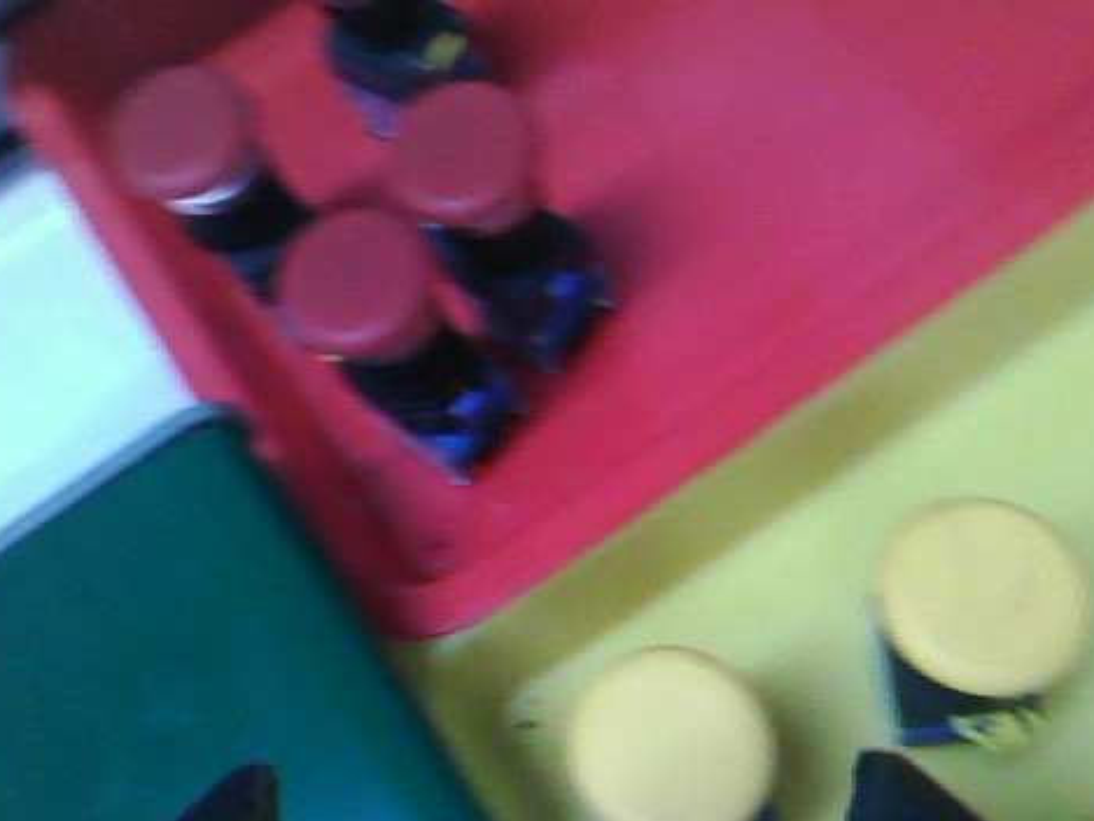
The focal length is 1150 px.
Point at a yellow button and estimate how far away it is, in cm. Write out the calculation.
Pixel: (668, 733)
Edges: (604, 818), (742, 680)
Size in the image = √((742 − 604)² + (818 − 680)²) = 195 px
True size ≈ 3.7 cm
Distance from the camera = focal length × true size ÷ size in the image = 1150 × 3.7 ÷ 195 = 21.8 cm
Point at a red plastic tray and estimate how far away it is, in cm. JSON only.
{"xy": [791, 173], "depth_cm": 33.6}
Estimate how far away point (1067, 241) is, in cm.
28.8
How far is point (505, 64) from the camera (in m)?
0.37
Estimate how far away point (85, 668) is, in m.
0.25
